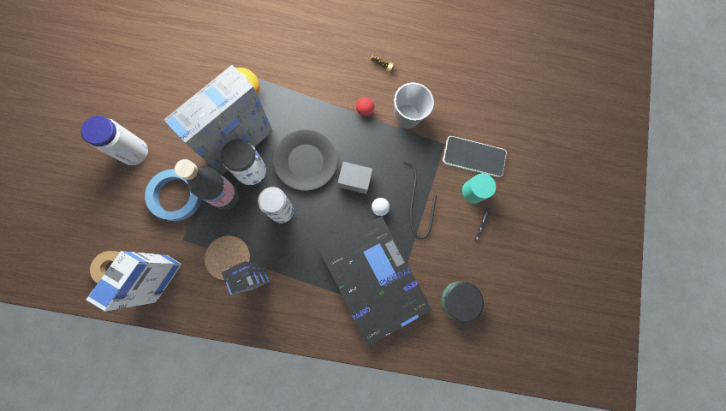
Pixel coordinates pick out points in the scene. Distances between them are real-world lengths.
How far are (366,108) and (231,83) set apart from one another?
30.9cm

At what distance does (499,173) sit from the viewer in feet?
2.90

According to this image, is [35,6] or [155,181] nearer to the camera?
[155,181]

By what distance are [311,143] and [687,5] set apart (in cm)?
205.4

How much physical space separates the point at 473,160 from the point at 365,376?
0.93 metres

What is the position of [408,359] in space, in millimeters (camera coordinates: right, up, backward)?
(98, -329, -805)

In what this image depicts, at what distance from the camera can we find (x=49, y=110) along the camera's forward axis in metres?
0.84

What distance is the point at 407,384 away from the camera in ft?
4.58

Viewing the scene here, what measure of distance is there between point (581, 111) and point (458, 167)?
0.35 m

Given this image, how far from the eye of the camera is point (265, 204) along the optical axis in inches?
27.70

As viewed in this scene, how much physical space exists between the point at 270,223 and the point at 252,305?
17.9 cm

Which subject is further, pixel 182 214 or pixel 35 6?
pixel 35 6

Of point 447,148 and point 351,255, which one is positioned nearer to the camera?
point 351,255

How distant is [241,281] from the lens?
0.63 m

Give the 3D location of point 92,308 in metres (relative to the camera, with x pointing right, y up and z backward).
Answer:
(-0.557, -0.213, -0.775)

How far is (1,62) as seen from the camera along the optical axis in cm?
84.9

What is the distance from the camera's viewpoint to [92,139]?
2.292 feet

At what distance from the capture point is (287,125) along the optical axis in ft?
2.86

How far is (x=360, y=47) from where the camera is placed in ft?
3.02

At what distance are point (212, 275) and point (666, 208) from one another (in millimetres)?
1797

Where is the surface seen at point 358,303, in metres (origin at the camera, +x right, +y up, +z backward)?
(-0.010, -0.206, -0.790)
